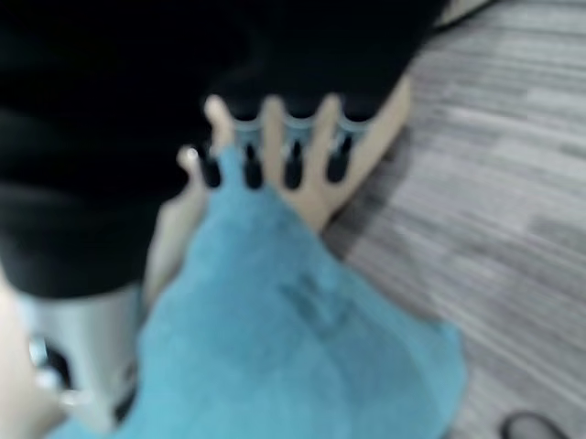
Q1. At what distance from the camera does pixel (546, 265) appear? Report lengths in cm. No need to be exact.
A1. 48

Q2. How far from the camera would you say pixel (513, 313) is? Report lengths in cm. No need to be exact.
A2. 46

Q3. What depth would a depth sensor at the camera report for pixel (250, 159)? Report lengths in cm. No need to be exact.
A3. 18

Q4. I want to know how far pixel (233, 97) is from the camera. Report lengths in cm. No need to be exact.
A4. 10

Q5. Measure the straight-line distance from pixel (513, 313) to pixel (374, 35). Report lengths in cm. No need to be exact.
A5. 55

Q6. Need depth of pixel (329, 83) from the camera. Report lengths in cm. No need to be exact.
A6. 10

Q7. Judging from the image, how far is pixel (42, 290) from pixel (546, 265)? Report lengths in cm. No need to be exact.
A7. 65

